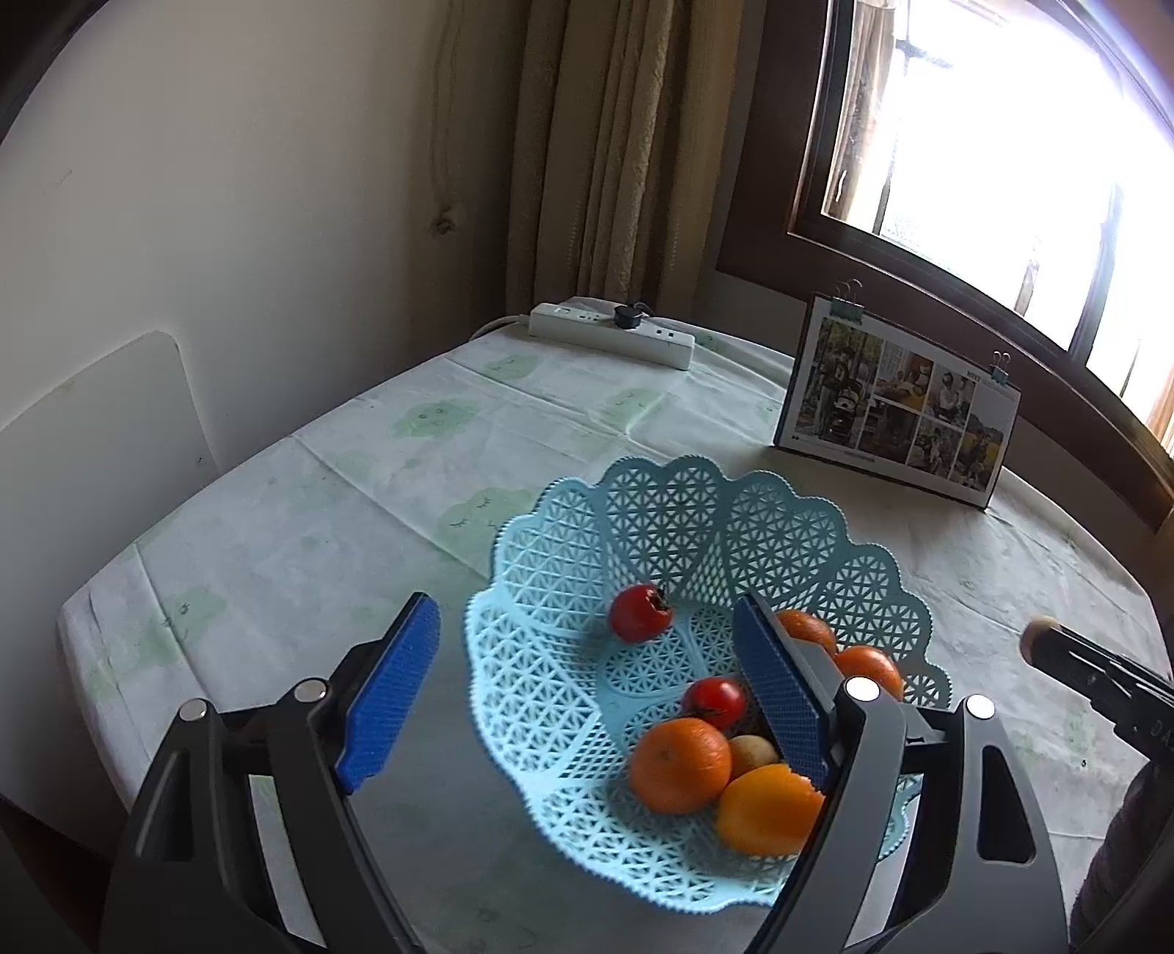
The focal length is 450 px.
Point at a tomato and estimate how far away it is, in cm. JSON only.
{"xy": [642, 614], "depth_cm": 19.2}
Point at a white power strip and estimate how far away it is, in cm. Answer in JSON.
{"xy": [646, 343], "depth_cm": 46.9}
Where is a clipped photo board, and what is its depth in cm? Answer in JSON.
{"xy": [882, 402], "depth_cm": 34.6}
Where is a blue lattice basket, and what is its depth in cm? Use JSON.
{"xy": [564, 697], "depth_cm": 17.4}
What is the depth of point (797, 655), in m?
0.082
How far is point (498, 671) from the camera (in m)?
0.152
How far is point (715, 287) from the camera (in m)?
0.796
